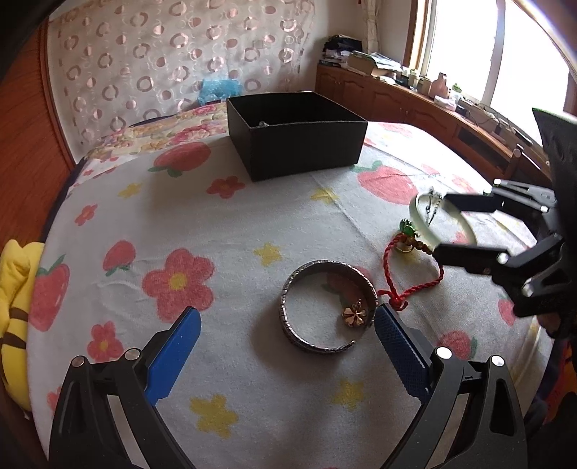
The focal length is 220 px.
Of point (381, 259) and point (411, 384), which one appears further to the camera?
point (381, 259)

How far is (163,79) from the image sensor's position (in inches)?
48.12

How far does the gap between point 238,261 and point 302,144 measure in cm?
12.2

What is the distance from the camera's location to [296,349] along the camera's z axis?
0.116 m

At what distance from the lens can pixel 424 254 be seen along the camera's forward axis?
163 millimetres

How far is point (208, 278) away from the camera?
0.461 feet

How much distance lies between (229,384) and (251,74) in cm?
217.3

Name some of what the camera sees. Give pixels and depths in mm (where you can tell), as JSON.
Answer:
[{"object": "black box", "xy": [299, 152], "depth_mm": 197}, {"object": "jade bangle", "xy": [418, 216]}, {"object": "gold clover charm", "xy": [355, 313], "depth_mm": 127}, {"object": "bed cover", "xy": [216, 235], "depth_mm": 164}, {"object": "silver bangle", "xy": [324, 266]}, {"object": "red cord bracelet", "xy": [392, 248]}]

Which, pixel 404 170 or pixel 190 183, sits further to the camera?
pixel 404 170

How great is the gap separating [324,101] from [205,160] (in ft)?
0.566

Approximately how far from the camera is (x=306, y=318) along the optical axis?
0.128 meters

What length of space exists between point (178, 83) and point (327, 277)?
80.85 inches

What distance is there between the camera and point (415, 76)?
3.784 ft

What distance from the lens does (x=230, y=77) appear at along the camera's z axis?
1503mm

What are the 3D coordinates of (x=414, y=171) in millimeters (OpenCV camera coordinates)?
(168, -98, 249)

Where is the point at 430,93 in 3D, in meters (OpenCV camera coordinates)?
(1.044, -1.114, 1.081)

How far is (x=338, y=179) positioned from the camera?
218 millimetres

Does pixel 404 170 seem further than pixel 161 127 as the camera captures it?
No
